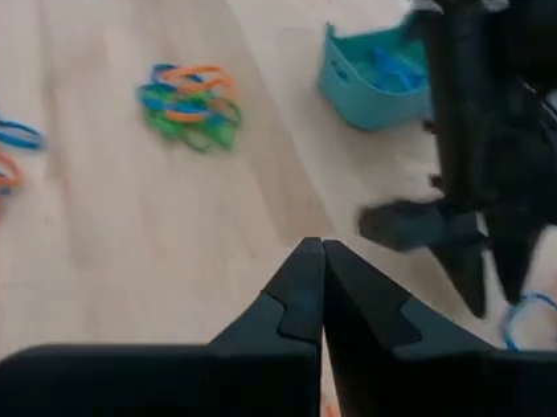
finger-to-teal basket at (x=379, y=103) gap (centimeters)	28.9
